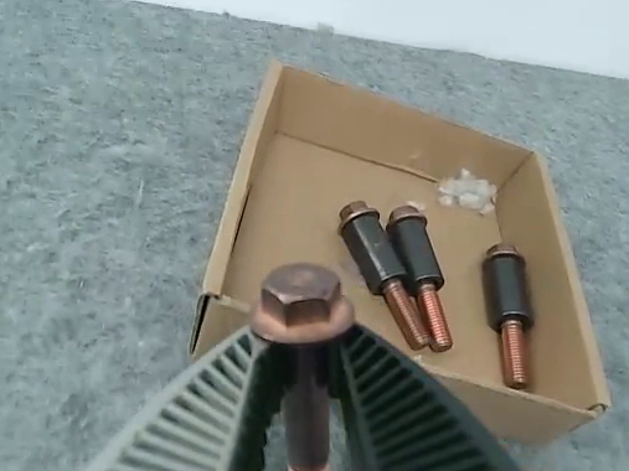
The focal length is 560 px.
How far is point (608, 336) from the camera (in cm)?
28.9
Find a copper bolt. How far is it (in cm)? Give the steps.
Position in the image: (401, 305)
Edge pixels: (388, 281), (421, 348)
Size in the image = √((421 − 388)² + (348 − 281)²) = 75 px
Physical size ≈ 3.2 cm
Distance from the camera = focal length × physical size ÷ size in the image = 560 × 3.2 ÷ 75 = 23.9 cm
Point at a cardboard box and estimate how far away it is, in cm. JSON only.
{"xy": [329, 144], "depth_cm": 31.0}
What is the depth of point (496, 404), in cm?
20.5
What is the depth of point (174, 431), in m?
0.090
